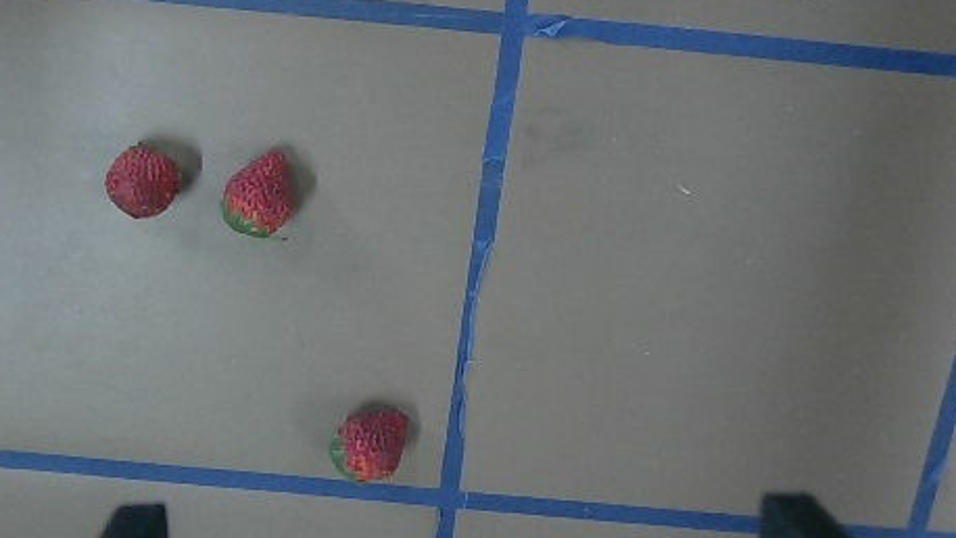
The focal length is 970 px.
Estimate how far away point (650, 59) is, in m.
0.426
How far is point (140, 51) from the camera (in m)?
0.427
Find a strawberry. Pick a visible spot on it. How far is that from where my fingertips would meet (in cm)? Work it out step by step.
Where the fingertips would meet: pixel (458, 522), depth ≈ 16.0 cm
Strawberry: pixel (142, 180), depth ≈ 41.3 cm
Ahead = object depth − fingertip depth = 41.3 − 16.0 = 25.3 cm
Right of the fingertips ≈ -11.5 cm
Down from the fingertips ≈ -5.5 cm
Distance = √(ahead² + right² + down²) = √(25.3² + (-11.5)² + (-5.5)²) = 28.3 cm
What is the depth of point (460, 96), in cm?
43.1
